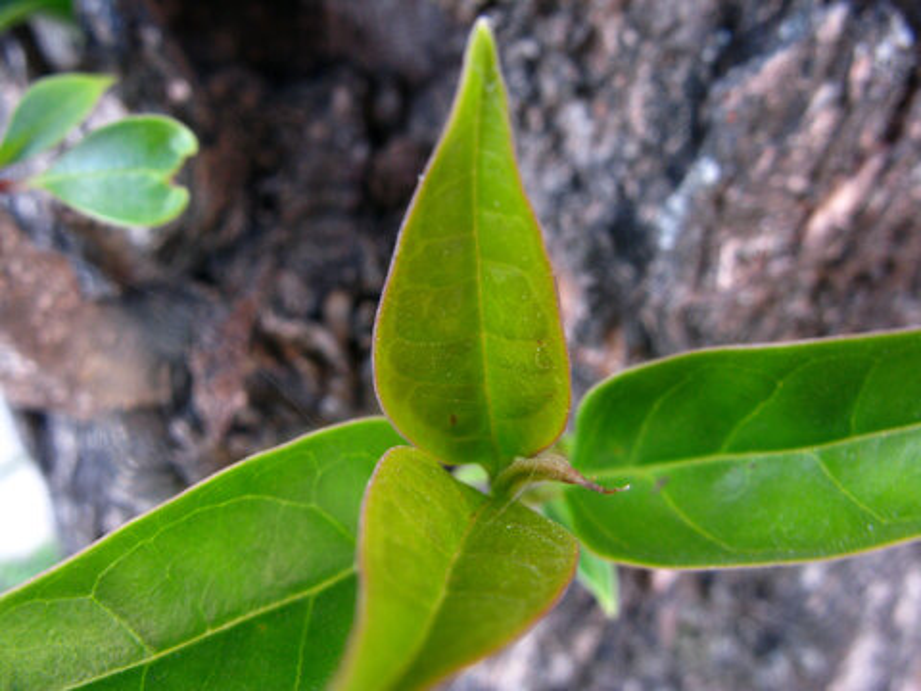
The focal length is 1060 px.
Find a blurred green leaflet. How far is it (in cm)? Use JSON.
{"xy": [123, 171], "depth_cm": 13.5}
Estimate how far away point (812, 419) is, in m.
0.099
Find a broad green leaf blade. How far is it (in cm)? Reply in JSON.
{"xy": [474, 294], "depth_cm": 8.8}
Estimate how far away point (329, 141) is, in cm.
17.4
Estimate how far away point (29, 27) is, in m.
0.156
